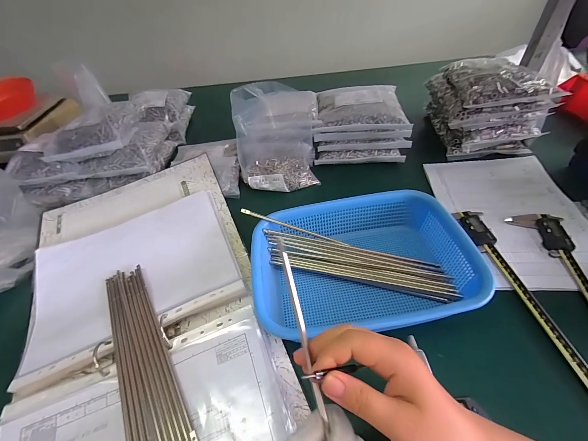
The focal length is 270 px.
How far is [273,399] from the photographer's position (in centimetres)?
29.6

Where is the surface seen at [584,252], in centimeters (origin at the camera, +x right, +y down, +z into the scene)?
(41.2, 4.6, 38.4)

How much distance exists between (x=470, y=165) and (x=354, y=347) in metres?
0.512

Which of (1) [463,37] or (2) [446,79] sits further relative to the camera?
(1) [463,37]

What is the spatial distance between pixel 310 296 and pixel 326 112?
385 millimetres

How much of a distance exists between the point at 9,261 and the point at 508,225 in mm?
833

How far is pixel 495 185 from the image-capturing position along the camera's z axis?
50.7cm

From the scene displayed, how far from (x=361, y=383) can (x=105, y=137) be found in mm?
666

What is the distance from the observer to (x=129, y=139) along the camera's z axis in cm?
60.2

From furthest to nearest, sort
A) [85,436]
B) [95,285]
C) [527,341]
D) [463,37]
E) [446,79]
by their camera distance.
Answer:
[463,37]
[446,79]
[95,285]
[527,341]
[85,436]

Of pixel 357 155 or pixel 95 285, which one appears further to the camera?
pixel 357 155

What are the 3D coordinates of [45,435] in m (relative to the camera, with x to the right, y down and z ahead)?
(-0.269, 0.233, 0.293)

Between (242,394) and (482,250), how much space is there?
1.295ft

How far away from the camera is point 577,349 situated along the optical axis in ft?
1.009

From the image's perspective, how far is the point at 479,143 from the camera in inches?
20.86

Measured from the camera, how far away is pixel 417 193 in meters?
0.419

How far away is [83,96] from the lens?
26.57 inches

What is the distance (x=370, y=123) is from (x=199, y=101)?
588mm

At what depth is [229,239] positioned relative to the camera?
481 millimetres

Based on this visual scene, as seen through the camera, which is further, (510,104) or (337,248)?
(510,104)

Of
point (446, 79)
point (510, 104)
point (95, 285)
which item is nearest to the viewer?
point (95, 285)

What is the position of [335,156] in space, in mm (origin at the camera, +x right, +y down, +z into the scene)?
(93, -142, 599)

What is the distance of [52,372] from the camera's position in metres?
0.341
